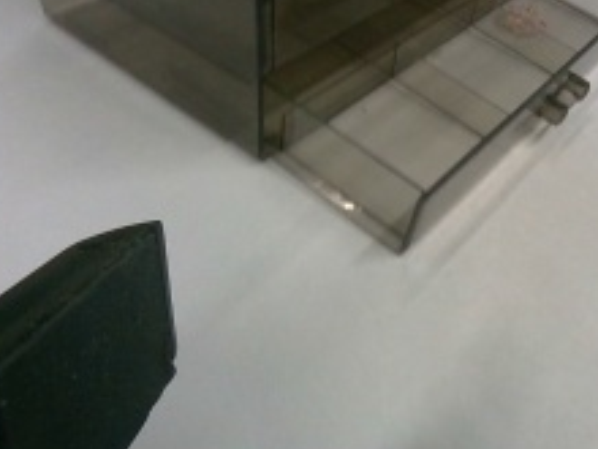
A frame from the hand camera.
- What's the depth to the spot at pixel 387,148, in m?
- 0.246 meters
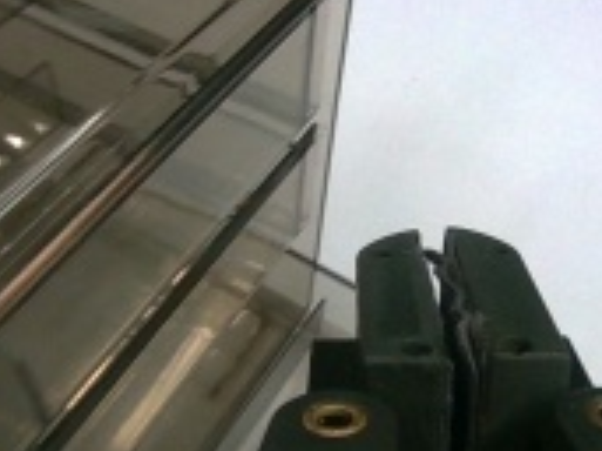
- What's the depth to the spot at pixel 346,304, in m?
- 0.202 meters
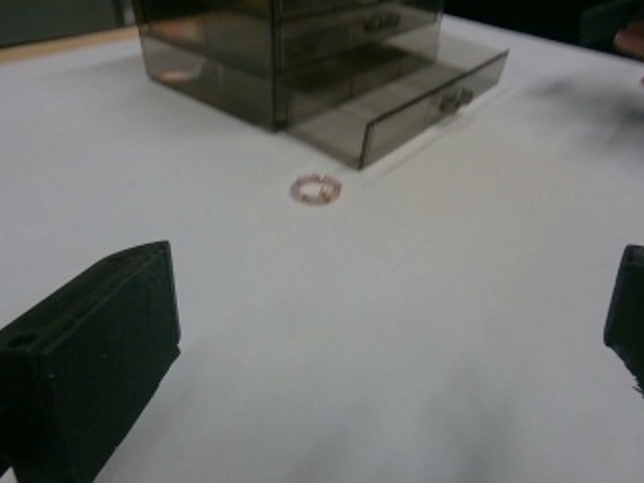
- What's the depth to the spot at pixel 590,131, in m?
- 0.332 meters
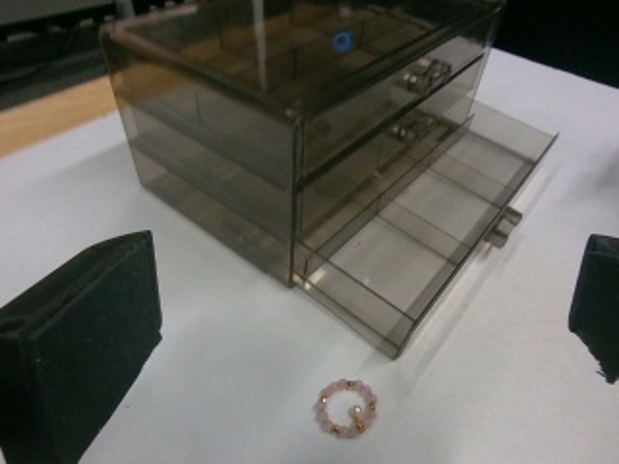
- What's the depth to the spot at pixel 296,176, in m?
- 0.179 meters
